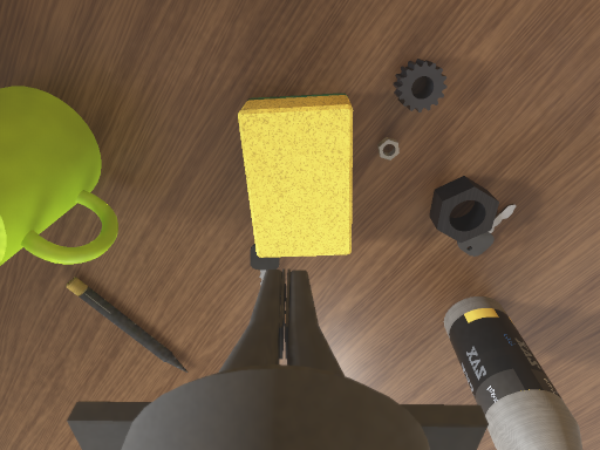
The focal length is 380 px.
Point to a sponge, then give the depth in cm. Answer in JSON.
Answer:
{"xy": [299, 174], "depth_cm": 23.2}

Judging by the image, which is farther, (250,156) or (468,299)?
(468,299)

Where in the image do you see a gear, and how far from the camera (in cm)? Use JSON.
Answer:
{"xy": [429, 89], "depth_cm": 23.3}

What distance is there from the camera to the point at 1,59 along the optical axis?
24.1 centimetres

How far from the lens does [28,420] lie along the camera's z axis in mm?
427

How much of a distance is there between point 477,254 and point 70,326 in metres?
0.366

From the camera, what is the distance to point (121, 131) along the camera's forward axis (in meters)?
0.262

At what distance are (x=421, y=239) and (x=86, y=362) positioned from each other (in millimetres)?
343

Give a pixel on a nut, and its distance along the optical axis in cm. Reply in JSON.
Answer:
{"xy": [390, 154], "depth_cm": 26.0}

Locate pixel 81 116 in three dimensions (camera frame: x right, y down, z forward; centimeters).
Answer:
(-14.9, -7.4, 25.7)

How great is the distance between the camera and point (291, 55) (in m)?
0.235

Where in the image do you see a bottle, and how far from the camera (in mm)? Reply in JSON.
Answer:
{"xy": [509, 380], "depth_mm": 253}

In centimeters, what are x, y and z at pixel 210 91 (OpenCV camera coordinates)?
(-5.9, -8.7, 24.7)

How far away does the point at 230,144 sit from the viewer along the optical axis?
0.866 feet

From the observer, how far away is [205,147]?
26.5 centimetres

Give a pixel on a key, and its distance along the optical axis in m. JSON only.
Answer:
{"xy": [263, 263], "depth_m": 0.308}

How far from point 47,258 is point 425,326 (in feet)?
0.970

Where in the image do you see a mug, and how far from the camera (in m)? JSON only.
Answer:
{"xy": [47, 176], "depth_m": 0.216}

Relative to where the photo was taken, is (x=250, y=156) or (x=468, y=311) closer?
(x=250, y=156)

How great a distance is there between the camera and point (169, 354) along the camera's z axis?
359 mm

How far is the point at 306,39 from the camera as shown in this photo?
23.0 cm

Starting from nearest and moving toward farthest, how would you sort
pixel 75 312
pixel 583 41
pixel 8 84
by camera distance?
pixel 583 41 < pixel 8 84 < pixel 75 312

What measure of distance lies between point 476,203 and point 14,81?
0.327m
